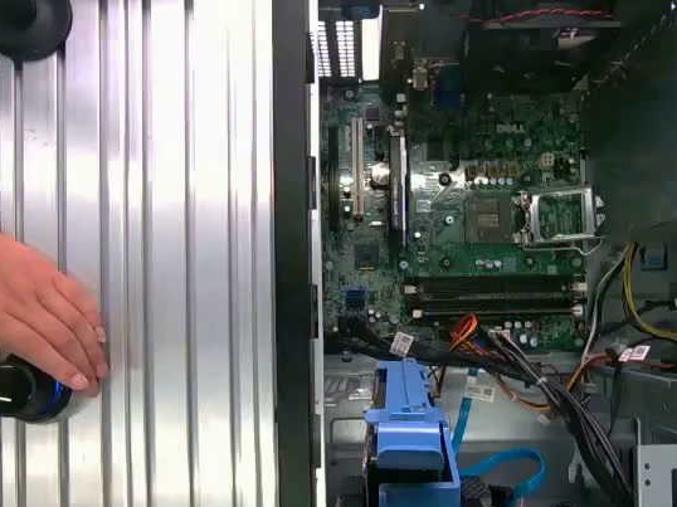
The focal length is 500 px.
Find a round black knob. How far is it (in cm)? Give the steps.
Location: (22, 386)
Edges: (15, 419), (40, 370)
Size in pixels = sqrt((40 - 15)**2 + (419 - 370)**2) = 55 px
True size ~ 4.4 cm
Depth = focal length * true size / size in pixels = 500 * 4.4 / 55 = 40.0 cm
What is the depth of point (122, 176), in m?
0.46
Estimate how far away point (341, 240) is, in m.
0.45
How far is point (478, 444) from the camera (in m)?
0.46
